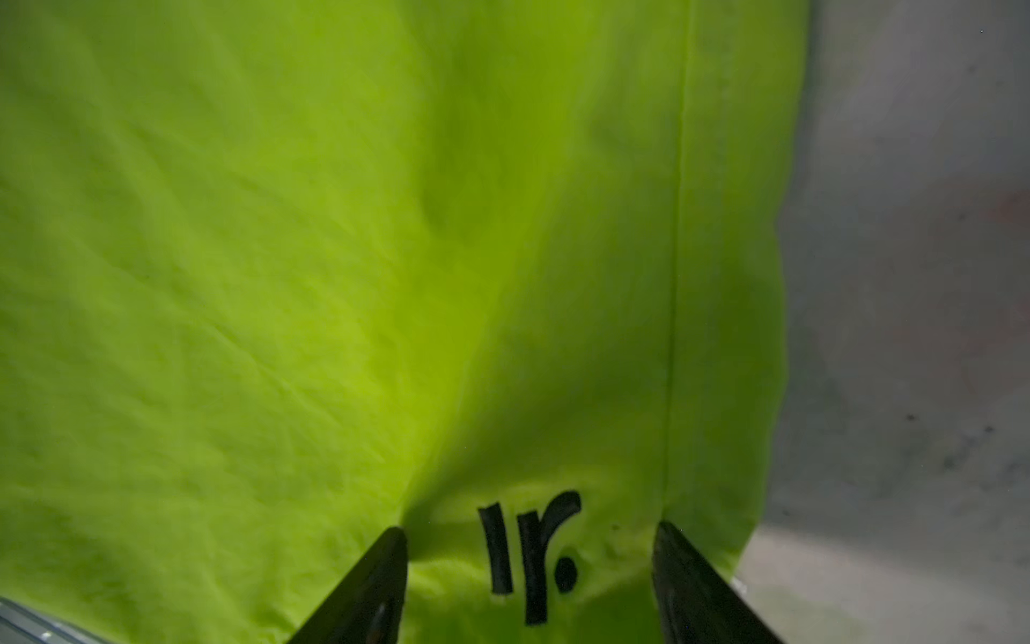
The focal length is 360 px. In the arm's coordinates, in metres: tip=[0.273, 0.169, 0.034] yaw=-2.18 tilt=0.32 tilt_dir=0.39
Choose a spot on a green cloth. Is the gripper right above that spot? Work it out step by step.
Green cloth: at (391, 262)
Where the gripper would land: (525, 522)
Gap right in the image: about -0.032 m
Gap up in the image: about 0.065 m
Image right, in the arm's axes = (cos(yaw), sin(yaw)) = (cos(-2.18), sin(-2.18)) = (-0.572, -0.820)
Image up, in the arm's axes = (-sin(yaw), cos(yaw)) = (0.820, -0.572)
Move = gap right * image right + gap up * image up = -0.032 * (-0.572, -0.820) + 0.065 * (0.820, -0.572) = (0.072, -0.011) m
New position = tip + move = (0.273, 0.169) + (0.072, -0.011) = (0.345, 0.158) m
Length of the move = sqrt(0.072^2 + (-0.011)^2) = 0.073 m
Lined up (within 0.02 m)? 0.073 >= 0.02, so no
